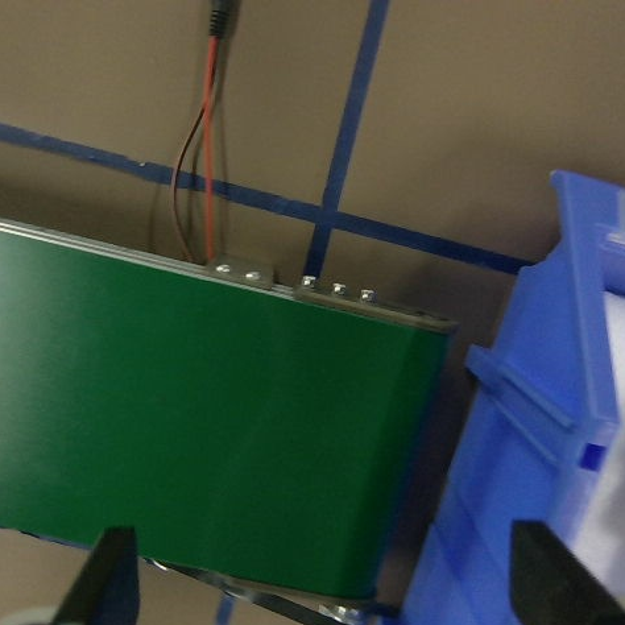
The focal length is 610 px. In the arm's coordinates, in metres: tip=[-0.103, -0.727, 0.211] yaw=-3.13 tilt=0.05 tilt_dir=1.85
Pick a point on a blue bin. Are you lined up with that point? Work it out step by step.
Blue bin: pixel (542, 422)
Spot straight below the gripper: (295, 390)
Gap right in the image ≈ 0.105 m
Gap up in the image ≈ -0.006 m
Image right, in the arm's axes = (cos(yaw), sin(yaw)) = (cos(-3.13), sin(-3.13)) = (-1.000, -0.012)
Image up, in the arm's axes = (-sin(yaw), cos(yaw)) = (0.012, -1.000)
Move = gap right × image right + gap up × image up = 0.105 × (-1.000, -0.012) + (-0.006) × (0.012, -1.000) = (-0.105, 0.005) m
New position = tip + move = (-0.103, -0.727) + (-0.105, 0.005) = (-0.208, -0.722) m
Distance to move = √((-0.105)² + 0.005²) = 0.105 m
Lined up (within 0.02 m)? 0.105 ≥ 0.02, so no
